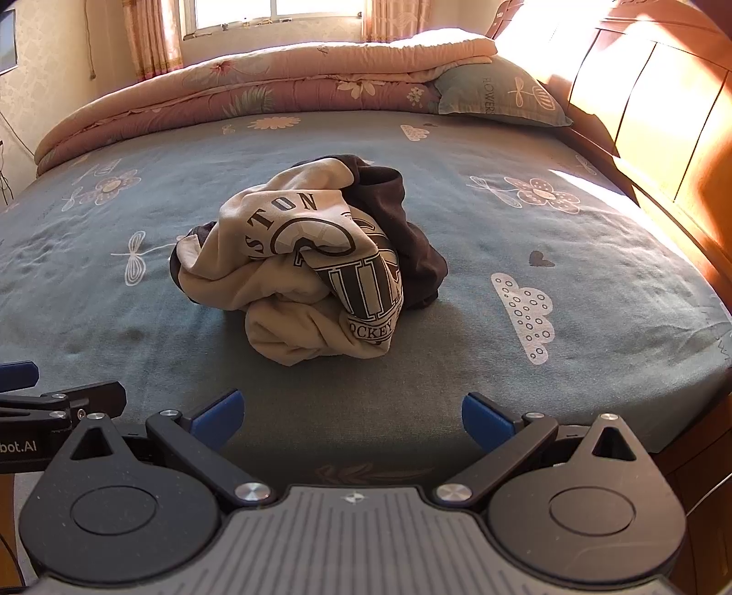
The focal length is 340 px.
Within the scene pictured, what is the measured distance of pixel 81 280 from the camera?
0.385 m

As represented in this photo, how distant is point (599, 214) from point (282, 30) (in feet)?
8.134

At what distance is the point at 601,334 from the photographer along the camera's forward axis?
328mm

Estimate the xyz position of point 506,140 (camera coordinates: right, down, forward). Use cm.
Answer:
(41.2, -48.4, 78.7)

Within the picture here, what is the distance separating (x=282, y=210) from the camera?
239mm

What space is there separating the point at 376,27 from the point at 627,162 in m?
2.100

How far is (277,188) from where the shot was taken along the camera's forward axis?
11.43 inches

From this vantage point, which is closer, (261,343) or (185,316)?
(261,343)

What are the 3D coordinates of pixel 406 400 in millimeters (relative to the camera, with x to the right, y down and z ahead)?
(42, 73, 284)

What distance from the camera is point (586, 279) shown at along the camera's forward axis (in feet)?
1.284

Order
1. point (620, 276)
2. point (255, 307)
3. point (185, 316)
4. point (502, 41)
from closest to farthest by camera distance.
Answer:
1. point (255, 307)
2. point (185, 316)
3. point (620, 276)
4. point (502, 41)

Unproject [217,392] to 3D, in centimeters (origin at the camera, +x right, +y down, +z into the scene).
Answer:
(-12.7, 6.9, 28.5)

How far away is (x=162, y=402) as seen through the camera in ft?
0.899

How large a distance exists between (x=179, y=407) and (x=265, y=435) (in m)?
0.089

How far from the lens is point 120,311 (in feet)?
1.141

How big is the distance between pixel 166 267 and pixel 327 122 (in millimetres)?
668

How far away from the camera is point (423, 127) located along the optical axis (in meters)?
0.820

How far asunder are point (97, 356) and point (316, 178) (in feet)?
1.015

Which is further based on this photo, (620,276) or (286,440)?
(620,276)

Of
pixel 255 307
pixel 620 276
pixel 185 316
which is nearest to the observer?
pixel 255 307

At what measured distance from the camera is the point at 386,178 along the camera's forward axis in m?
0.337

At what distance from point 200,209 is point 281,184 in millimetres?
291

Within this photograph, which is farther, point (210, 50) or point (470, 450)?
point (210, 50)
